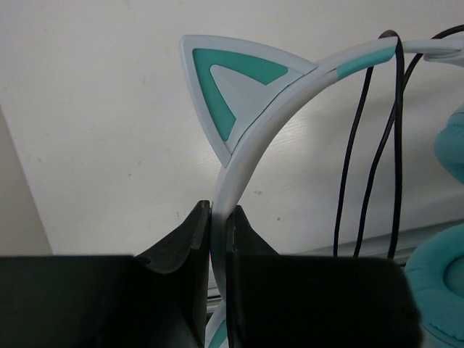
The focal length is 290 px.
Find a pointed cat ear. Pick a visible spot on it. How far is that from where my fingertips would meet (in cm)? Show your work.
Where the fingertips would meet: pixel (220, 208), depth ≈ 14.9 cm
Pointed cat ear: pixel (235, 76), depth ≈ 10.7 cm
Forward = object depth - fingertip depth = 10.7 - 14.9 = -4.2 cm
Right of the fingertips ≈ 0.8 cm
Down from the fingertips ≈ -5.4 cm
Distance = sqrt(forward^2 + right^2 + down^2) = sqrt((-4.2)^2 + 0.8^2 + (-5.4)^2) = 6.9 cm
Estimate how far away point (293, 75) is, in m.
0.107
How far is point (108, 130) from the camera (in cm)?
40.9
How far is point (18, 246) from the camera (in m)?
0.443
